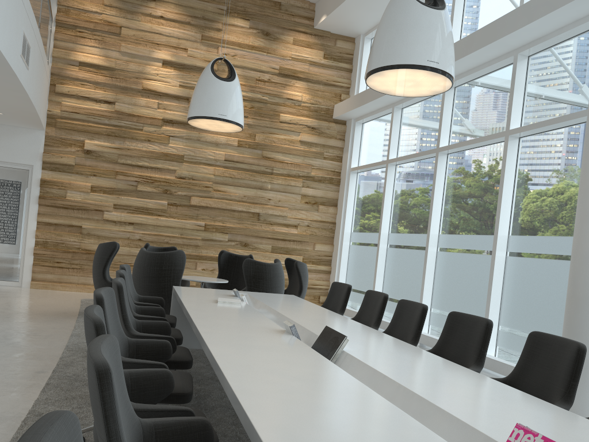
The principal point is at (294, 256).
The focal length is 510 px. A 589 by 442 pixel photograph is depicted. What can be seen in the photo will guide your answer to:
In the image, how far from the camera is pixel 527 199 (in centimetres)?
662

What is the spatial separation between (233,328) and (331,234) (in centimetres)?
814

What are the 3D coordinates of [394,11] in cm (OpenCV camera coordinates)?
(95, -233, 485)

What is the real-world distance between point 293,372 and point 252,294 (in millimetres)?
3503

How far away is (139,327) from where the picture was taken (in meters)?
4.09

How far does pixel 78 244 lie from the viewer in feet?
33.4

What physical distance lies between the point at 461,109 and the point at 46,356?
682cm

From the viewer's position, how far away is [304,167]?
36.9 ft

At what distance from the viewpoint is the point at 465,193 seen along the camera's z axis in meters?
7.83

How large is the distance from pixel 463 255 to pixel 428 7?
13.1 feet

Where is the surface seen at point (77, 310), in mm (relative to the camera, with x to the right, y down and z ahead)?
(-3406, 851, 8023)

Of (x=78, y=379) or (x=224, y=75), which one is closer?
(x=78, y=379)

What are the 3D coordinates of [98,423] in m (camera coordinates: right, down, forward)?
(-0.56, 0.48, 1.46)

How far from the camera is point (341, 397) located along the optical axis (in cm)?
214

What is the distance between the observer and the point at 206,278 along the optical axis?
812 centimetres

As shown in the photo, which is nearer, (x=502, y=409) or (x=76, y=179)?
(x=502, y=409)

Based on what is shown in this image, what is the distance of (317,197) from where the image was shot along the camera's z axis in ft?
37.4

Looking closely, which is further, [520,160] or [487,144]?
[487,144]

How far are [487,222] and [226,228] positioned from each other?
5.52 metres

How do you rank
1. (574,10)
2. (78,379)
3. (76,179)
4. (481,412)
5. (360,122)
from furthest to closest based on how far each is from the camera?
1. (360,122)
2. (76,179)
3. (574,10)
4. (78,379)
5. (481,412)

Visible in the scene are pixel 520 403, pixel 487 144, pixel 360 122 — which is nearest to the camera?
pixel 520 403

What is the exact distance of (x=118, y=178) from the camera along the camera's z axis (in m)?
10.3

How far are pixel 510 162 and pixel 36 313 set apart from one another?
6981 millimetres
